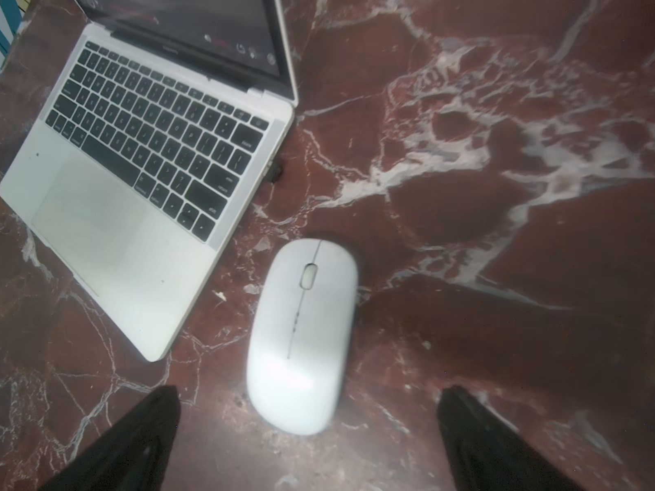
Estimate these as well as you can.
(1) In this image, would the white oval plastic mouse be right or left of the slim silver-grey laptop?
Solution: right
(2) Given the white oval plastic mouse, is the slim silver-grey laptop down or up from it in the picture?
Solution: up
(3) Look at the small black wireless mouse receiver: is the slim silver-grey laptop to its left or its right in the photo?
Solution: left
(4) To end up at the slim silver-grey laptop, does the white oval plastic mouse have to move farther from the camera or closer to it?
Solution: farther
